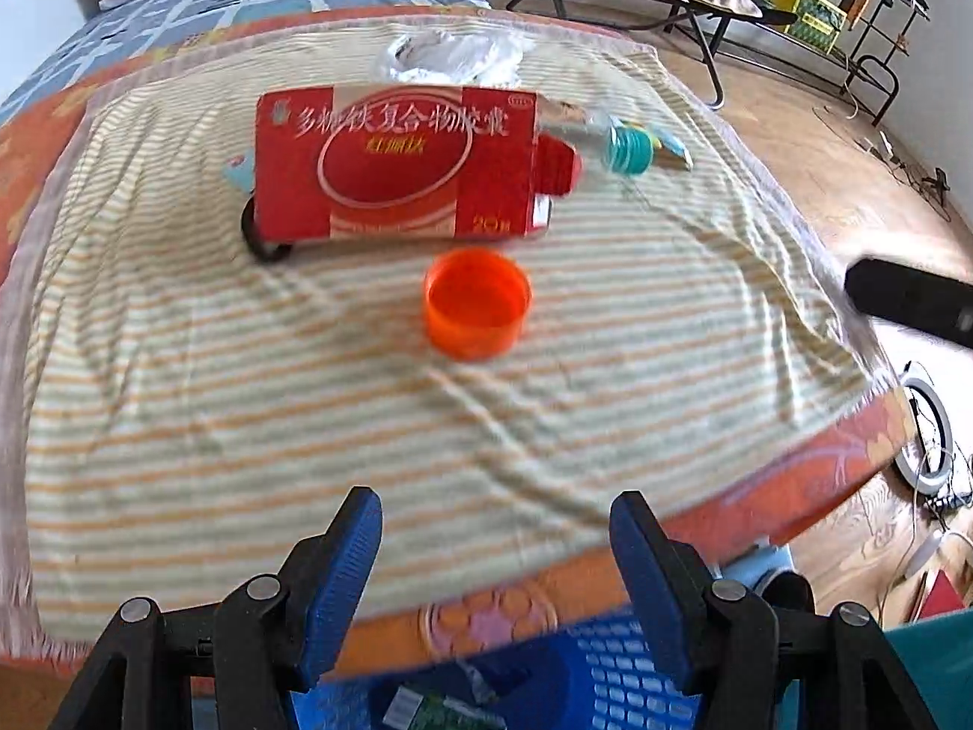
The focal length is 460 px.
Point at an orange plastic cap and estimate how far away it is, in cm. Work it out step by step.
Location: (477, 313)
Opposite edges: (477, 248), (477, 360)
Apparent span = 360 - 248 = 112 px
Physical span: about 5.1 cm
Depth = focal length * physical span / apparent span = 460 * 5.1 / 112 = 20.9 cm
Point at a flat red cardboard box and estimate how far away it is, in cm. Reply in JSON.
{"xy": [401, 167], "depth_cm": 19.5}
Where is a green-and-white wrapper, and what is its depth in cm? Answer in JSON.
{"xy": [450, 721], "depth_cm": 32.8}
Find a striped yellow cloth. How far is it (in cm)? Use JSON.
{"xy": [341, 388], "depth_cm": 18.9}
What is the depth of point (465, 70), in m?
0.229
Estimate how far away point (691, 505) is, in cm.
19.8
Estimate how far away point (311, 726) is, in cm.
18.7
